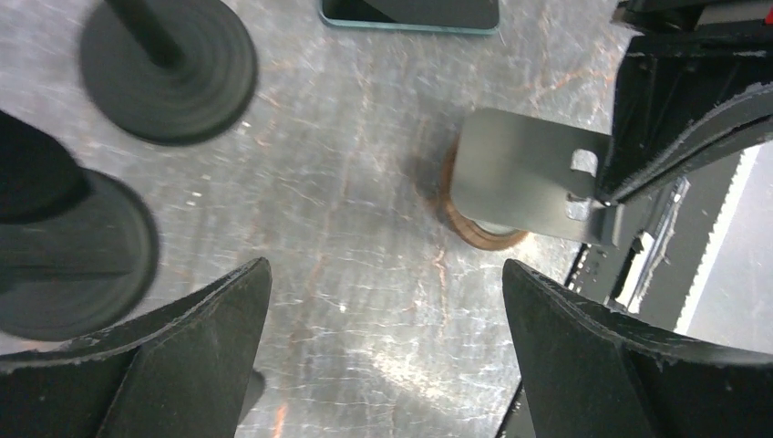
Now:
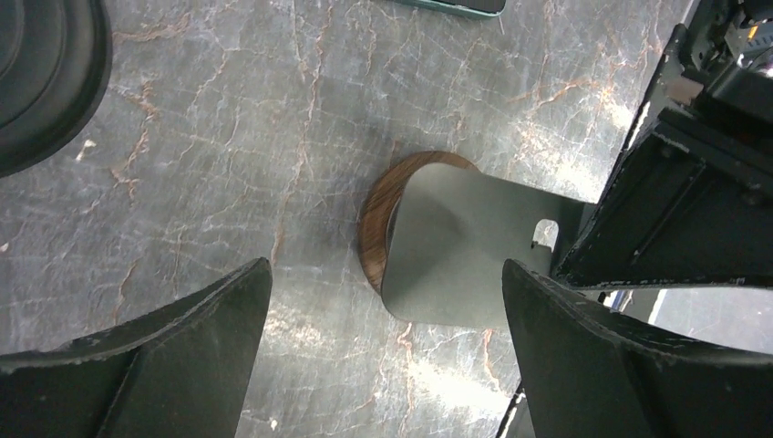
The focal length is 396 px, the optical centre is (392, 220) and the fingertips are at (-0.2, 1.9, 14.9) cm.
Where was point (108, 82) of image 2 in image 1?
[256, 92]
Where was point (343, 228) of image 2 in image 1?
[388, 177]
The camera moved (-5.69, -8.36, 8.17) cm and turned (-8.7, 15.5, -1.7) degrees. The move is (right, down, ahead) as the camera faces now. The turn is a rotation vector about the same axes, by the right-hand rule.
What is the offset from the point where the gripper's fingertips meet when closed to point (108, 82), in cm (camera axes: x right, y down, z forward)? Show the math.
Same point in image 1: (256, 92)
Lens distortion: small
With the camera's turn undone = (256, 92) rotated by (8.7, -15.5, 1.7) degrees = (110, -12)
Parallax in y = -12 − 82 = -94 px
Pixels from centre = -12 − 220 = -232 px
Depth = (focal length × move down − pixels from centre × move ahead) / parallax = (396 × (-8.36) − (-232) × 8.17) / (-94) = (-3310.56 − (-1895.44)) / (-94) = -1415.12 / (-94) = 15.1 cm
Right of the camera ≈ -11.0 cm
Down from the camera ≈ -5.3 cm
From the fingertips = (right, down, depth) − fingertips = (-11.0, -5.3, 15.1) − (-0.2, 1.9, 14.9) = (-10.8, -7.2, 0.2) cm
Between the fingers? no
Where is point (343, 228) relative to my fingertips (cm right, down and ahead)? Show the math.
Same point in image 1: (388, 177)
Lens distortion: small
With the camera's turn undone = (388, 177) rotated by (8.7, -15.5, 1.7) degrees = (278, 109)
Parallax in y = 109 − 228 = -119 px
Pixels from centre = 109 − 220 = -111 px
Depth = (focal length × move down − pixels from centre × move ahead) / parallax = (396 × (-8.36) − (-111) × 8.17) / (-119) = (-3310.56 − (-906.87)) / (-119) = -2403.69 / (-119) = 20.2 cm
Right of the camera = (x − centre x) × depth / focal length = (343 − 392) × 20.2 / 396 = -2.5 cm
Down from the camera = (y − centre y) × depth / focal length = (228 − 220) × 20.2 / 396 = 0.4 cm
From the fingertips = (right, down, depth) − fingertips = (-2.5, 0.4, 20.2) − (-0.2, 1.9, 14.9) = (-2.3, -1.5, 5.3) cm
Between the fingers? no
